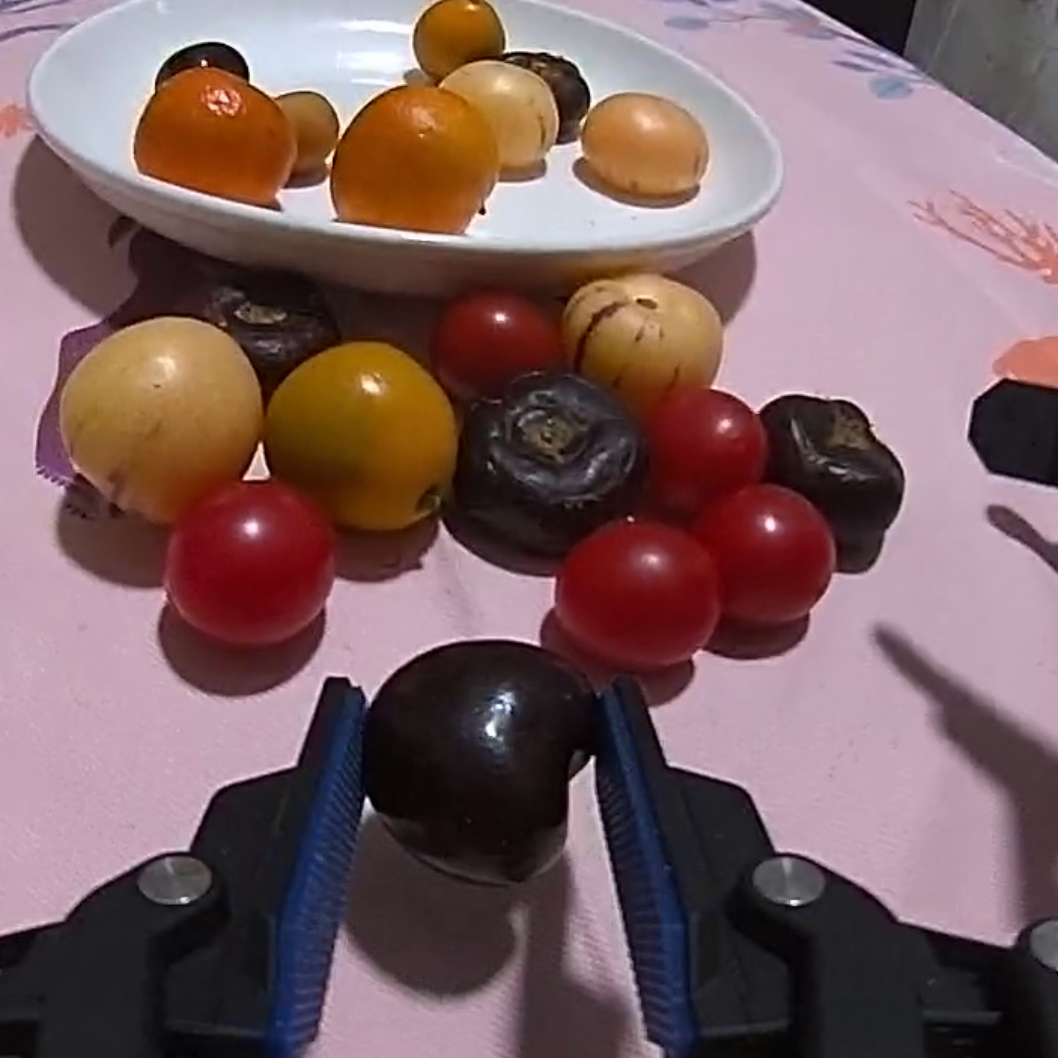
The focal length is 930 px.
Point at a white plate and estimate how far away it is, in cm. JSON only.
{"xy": [327, 35], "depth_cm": 36.7}
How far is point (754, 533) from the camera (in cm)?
17.4
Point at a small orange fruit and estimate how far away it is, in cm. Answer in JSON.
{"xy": [419, 157], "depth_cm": 22.2}
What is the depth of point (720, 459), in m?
0.191
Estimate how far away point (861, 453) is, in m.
0.205
